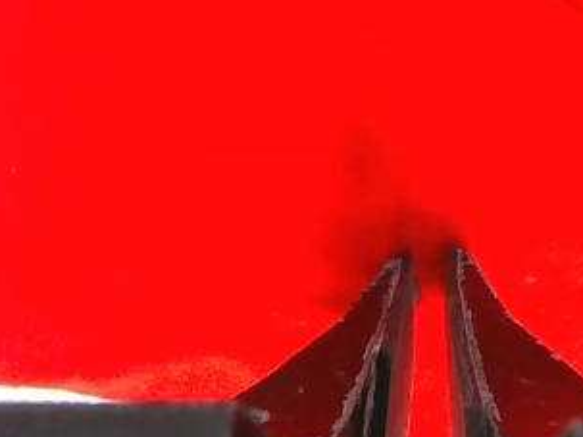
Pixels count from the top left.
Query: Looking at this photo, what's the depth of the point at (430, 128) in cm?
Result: 13.6 centimeters
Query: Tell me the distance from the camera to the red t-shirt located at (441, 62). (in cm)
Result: 13.1 centimeters
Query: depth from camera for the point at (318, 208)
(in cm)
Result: 14.7 centimeters
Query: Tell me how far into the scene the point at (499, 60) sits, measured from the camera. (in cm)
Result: 13.0 centimeters
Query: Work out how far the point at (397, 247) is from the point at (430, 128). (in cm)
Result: 2.7 centimeters
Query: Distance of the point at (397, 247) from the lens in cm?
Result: 15.0 centimeters
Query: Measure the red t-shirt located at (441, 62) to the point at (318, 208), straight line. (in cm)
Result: 3.7 centimeters
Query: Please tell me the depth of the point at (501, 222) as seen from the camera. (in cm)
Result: 14.5 centimeters
